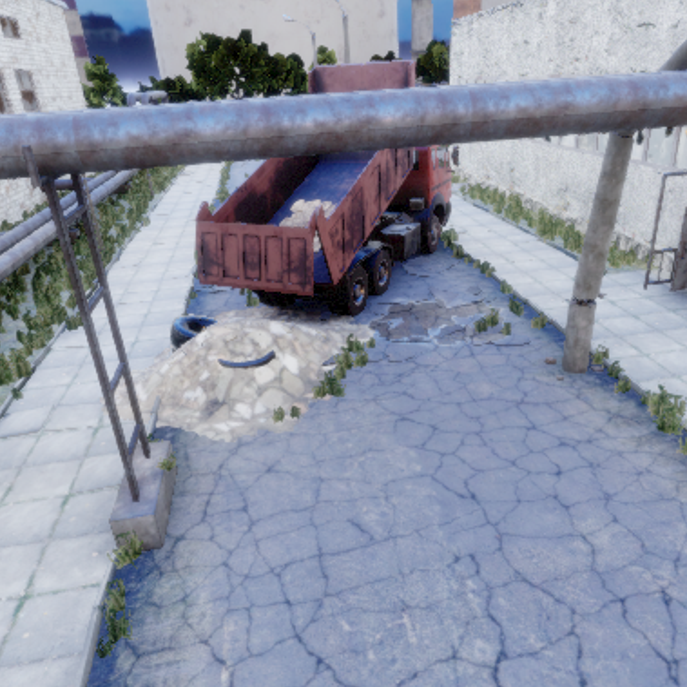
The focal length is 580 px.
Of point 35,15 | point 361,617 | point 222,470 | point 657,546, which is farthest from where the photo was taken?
point 35,15

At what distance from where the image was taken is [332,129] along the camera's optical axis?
6.14m

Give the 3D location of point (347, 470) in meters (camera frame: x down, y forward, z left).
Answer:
(2.01, 9.09, -0.07)

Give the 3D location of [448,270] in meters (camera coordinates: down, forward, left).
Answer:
(-2.23, 17.97, -3.29)

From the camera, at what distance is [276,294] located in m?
14.7

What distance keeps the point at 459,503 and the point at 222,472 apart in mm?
3768

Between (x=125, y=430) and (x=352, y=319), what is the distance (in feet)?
20.4

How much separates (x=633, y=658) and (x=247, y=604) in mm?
4266

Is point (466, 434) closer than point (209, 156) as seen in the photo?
No

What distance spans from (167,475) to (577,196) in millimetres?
18223

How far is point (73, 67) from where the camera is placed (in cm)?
4265

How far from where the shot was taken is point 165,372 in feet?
38.8

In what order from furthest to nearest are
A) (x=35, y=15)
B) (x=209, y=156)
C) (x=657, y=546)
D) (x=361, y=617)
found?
(x=35, y=15) > (x=657, y=546) > (x=361, y=617) > (x=209, y=156)

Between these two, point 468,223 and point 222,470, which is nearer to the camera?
point 222,470

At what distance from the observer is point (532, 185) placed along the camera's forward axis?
80.5ft

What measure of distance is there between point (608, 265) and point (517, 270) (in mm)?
2747

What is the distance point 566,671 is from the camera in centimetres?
576

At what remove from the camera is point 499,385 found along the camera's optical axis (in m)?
11.2

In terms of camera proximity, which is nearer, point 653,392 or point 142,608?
point 142,608

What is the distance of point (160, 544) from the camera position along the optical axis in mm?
7766

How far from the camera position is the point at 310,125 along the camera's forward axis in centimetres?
609

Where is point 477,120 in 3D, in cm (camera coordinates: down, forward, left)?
(-240, 631, -146)

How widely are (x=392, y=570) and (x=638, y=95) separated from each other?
625 cm
